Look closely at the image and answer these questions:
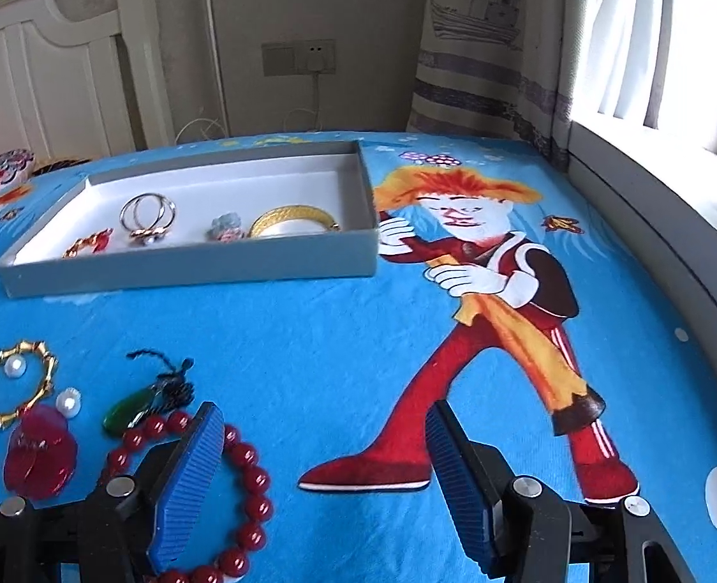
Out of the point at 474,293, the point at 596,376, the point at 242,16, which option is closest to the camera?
the point at 596,376

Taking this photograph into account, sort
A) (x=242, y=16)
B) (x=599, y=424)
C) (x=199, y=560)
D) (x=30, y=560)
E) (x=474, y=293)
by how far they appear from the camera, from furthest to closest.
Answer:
(x=242, y=16) → (x=474, y=293) → (x=599, y=424) → (x=199, y=560) → (x=30, y=560)

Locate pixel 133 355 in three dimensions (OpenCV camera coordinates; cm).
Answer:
(-12.2, 3.4, 18.7)

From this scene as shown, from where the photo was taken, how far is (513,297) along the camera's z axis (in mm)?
225

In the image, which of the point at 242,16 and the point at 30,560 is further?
the point at 242,16

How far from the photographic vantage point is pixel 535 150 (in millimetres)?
451

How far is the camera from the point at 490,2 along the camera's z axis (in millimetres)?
480

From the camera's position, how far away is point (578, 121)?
1.143 feet

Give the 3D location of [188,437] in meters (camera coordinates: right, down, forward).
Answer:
(-0.044, 0.038, 0.091)

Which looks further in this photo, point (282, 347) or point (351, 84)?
point (351, 84)

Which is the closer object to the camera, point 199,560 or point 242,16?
point 199,560

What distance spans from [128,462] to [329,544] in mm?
91

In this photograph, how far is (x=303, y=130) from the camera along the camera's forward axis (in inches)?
36.69

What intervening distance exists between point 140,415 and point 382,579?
126mm

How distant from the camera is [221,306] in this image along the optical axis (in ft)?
0.712

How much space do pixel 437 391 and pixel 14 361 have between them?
0.791 feet

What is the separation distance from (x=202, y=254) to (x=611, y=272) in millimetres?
280

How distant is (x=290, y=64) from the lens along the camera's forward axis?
32.61 inches

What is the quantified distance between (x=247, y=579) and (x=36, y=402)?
0.149 m

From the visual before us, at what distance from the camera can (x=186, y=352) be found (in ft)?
0.623

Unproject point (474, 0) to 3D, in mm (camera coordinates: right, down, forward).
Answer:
(196, -466, 485)

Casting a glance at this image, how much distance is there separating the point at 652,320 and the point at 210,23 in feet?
3.041

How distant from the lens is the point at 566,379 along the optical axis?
0.580 ft
